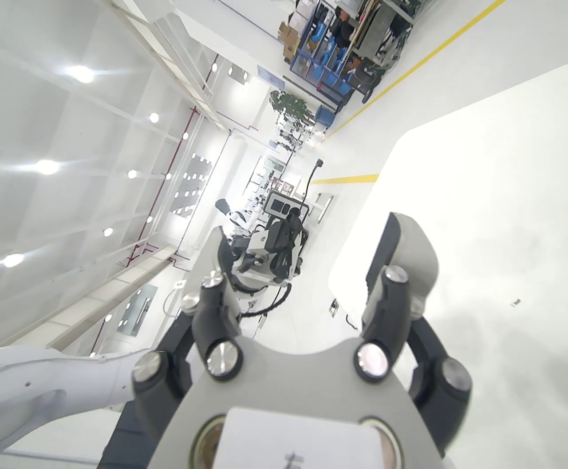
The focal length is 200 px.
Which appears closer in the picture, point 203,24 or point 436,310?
point 436,310

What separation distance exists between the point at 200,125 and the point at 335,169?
5891 millimetres

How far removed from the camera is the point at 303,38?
403.2cm

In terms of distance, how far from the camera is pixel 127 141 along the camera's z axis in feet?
16.77

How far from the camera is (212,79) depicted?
6.57 m

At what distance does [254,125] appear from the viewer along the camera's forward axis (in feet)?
22.99

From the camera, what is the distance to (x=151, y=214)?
23.284ft

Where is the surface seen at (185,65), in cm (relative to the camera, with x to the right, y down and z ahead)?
(-307.9, -409.3, 525.5)

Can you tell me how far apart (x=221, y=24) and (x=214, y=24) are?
0.14m

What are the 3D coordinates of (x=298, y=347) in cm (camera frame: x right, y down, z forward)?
(-3.0, 133.0, 204.2)

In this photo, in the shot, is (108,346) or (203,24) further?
(108,346)

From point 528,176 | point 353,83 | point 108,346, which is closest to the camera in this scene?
point 528,176

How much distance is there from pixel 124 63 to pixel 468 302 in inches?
267.11

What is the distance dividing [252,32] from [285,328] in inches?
224.46

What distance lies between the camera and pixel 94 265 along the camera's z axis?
546.5cm

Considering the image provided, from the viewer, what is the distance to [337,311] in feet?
5.64

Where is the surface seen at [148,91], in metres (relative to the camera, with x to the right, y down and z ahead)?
(-3.966, -3.323, 5.139)

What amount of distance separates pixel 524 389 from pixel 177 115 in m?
8.48

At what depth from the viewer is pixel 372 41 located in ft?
10.93

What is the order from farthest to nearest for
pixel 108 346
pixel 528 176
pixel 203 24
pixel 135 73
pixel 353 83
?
1. pixel 108 346
2. pixel 135 73
3. pixel 203 24
4. pixel 353 83
5. pixel 528 176

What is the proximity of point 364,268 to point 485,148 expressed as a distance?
1.202 feet

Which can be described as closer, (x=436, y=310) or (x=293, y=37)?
(x=436, y=310)

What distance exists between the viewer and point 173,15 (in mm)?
4366
